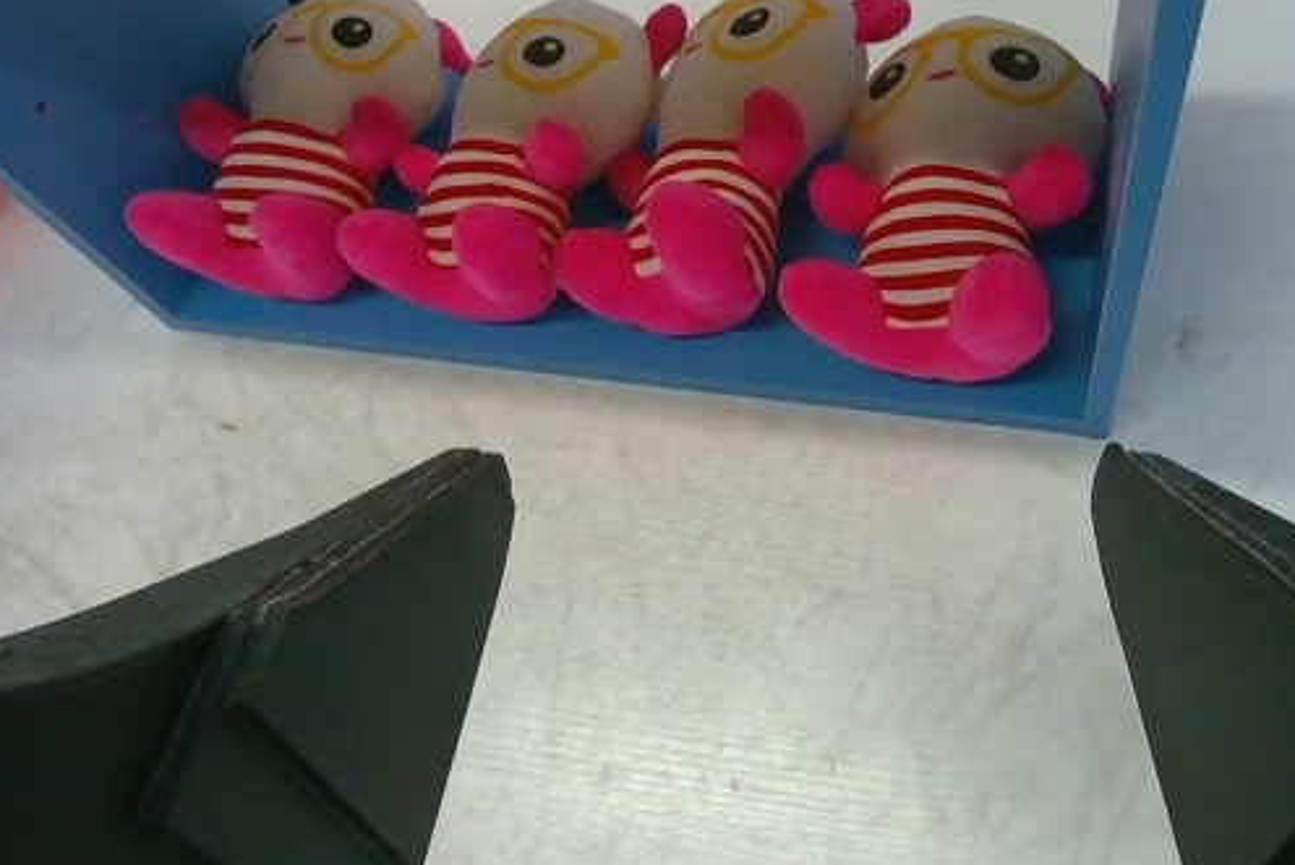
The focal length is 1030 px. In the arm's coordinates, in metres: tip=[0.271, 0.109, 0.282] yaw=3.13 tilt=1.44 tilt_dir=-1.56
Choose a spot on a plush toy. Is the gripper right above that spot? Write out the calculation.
Plush toy: pixel (977, 134)
Where the gripper would land: (920, 786)
Error right in the picture ≈ 0.046 m
Error up in the picture ≈ 0.250 m
Picture right, in the arm's axes = (cos(yaw), sin(yaw)) = (cos(3.13), sin(3.13)) = (-1.000, 0.012)
Picture up, in the arm's axes = (-sin(yaw), cos(yaw)) = (-0.012, -1.000)
Move = error right · picture right + error up · picture up = 0.046 · (-1.000, 0.012) + 0.250 · (-0.012, -1.000) = (-0.049, -0.249) m
Goal = tip + move = (0.271, 0.109) + (-0.049, -0.249) = (0.222, -0.140) m
Distance to move = √((-0.049)² + (-0.249)²) = 0.254 m
Lined up (within 0.02 m)? 0.254 ≥ 0.02, so no
